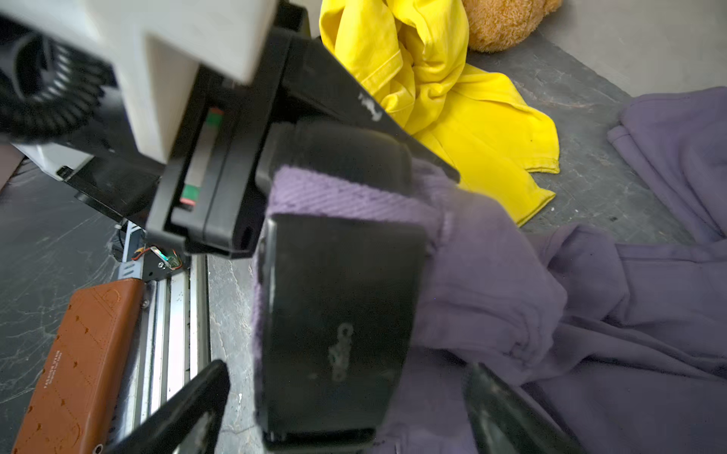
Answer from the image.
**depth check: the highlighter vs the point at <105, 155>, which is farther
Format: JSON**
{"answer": null}

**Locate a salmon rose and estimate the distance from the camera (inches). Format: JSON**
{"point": null, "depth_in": null}

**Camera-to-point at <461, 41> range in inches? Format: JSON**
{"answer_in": 15.0}

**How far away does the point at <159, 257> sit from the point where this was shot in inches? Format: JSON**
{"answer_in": 14.8}

